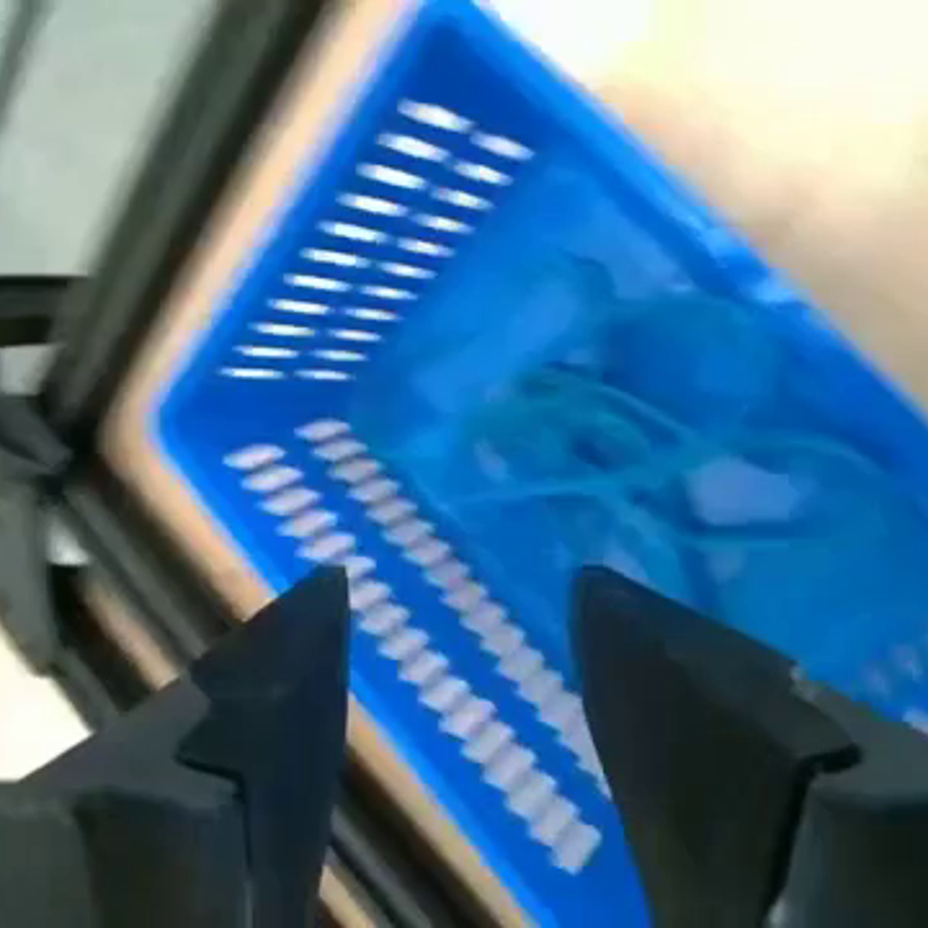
Question: How far to the left or right of where the gripper is pointing is the blue basket located at x=516, y=387? No need to be exact.
Answer: right 2 cm

Question: Guess how far the blue basket located at x=516, y=387 is from the lens. No need to be exact.
Answer: approximately 20 cm

